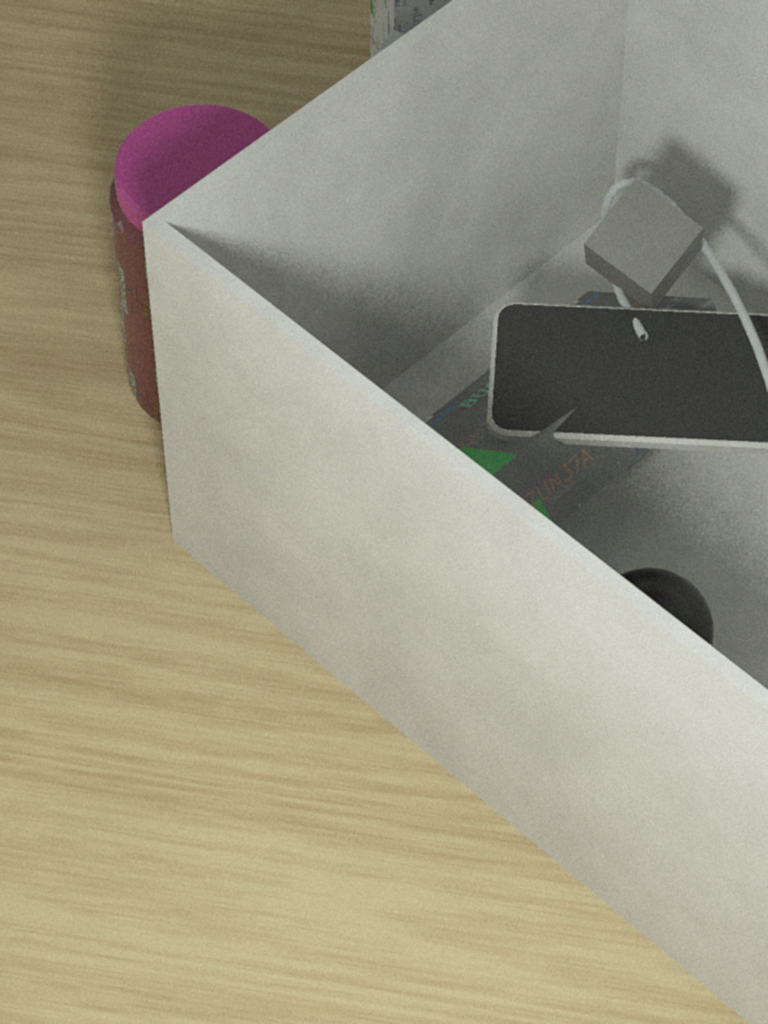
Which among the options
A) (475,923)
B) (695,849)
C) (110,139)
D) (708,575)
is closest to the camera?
(695,849)

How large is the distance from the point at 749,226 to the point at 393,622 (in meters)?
0.299

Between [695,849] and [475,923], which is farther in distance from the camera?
[475,923]

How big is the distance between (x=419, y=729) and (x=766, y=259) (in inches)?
11.82

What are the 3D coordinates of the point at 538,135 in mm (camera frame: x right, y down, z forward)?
(72, -177, 1523)

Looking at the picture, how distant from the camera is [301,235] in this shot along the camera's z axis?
1.418m

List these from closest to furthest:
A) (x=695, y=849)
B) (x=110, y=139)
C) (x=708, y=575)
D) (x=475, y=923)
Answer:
(x=695, y=849) → (x=475, y=923) → (x=708, y=575) → (x=110, y=139)

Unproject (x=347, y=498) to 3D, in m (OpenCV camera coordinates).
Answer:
(-0.015, -0.006, 1.343)

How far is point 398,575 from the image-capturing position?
1.351m

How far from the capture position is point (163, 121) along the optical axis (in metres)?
1.462

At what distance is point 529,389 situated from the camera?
1.446 metres

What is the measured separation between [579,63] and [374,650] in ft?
0.990

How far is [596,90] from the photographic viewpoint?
1.539 metres

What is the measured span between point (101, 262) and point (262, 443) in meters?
0.271

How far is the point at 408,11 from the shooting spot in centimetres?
161.1

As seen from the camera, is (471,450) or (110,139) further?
(110,139)

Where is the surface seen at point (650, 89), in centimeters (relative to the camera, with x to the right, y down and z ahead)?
(12.6, -20.0, 154.0)

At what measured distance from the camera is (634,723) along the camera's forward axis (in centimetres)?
127.2

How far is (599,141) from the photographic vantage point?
61.89 inches

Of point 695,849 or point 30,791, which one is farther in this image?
point 30,791

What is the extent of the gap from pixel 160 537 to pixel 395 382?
142 millimetres

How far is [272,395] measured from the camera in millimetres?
1338

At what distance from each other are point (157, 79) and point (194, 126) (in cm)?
23.4
